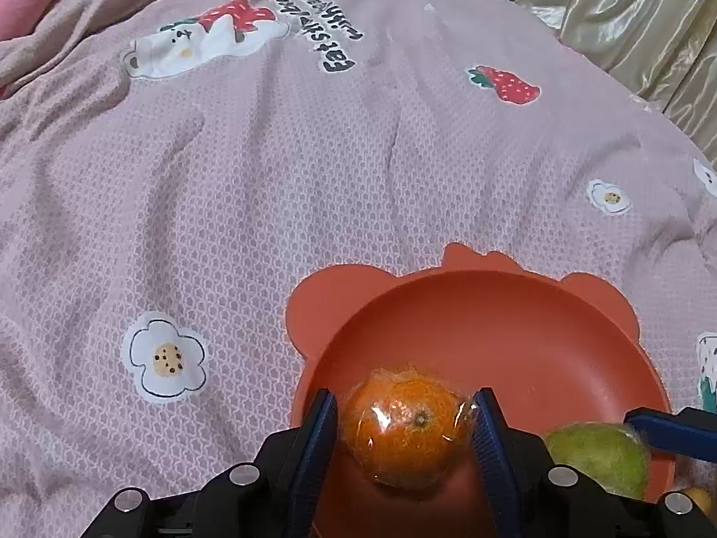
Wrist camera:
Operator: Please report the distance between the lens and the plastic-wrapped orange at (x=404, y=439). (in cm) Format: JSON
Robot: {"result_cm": 10.4}
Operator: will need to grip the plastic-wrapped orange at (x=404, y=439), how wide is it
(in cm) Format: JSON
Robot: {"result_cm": 3.8}
